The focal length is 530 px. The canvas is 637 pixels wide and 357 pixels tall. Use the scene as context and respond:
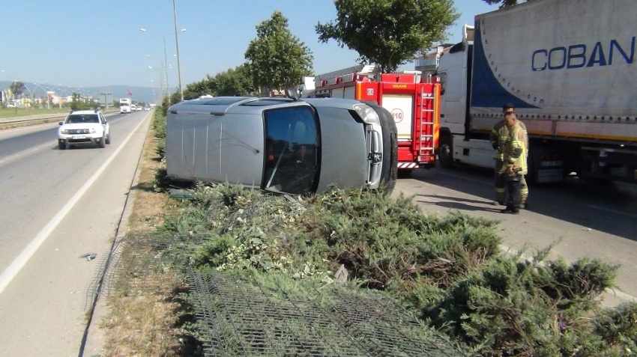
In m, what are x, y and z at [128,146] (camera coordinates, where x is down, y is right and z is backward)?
(-1.43, -8.43, -23.67)

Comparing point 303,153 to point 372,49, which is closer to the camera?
point 303,153

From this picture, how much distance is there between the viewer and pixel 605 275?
12.1ft

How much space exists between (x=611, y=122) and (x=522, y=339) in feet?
24.2

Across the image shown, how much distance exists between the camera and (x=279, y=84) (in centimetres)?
3931

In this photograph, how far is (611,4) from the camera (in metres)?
9.16

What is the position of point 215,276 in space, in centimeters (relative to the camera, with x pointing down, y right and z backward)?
(80, -84, -433)

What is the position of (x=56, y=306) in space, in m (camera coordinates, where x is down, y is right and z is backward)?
(1.20, -2.46, -5.01)

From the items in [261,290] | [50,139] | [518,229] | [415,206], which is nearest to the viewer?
[261,290]

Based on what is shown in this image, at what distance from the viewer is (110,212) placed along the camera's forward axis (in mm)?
9219

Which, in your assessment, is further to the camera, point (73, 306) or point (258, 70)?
point (258, 70)

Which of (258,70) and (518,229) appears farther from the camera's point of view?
(258,70)

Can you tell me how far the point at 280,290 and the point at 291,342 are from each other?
86cm

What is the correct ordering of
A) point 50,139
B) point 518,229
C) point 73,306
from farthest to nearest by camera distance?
point 50,139 > point 518,229 > point 73,306

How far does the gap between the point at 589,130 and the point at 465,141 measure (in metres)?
4.08

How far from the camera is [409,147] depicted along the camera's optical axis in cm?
1280

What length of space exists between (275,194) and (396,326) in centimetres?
436

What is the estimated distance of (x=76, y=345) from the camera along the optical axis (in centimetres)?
422

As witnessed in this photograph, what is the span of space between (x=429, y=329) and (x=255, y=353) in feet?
3.91

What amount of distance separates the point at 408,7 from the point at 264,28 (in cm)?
1975

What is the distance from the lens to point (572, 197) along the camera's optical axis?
34.9ft

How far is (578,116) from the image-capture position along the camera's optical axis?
32.6ft

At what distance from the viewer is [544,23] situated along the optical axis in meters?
10.6
